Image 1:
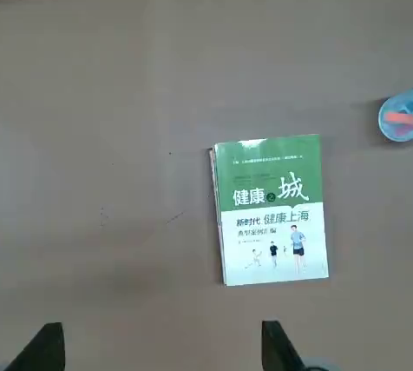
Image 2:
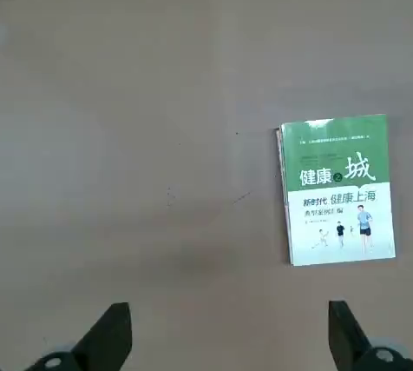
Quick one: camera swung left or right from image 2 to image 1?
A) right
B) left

A) right

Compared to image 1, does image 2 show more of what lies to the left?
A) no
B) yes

B) yes

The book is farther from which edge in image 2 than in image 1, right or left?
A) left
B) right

A) left

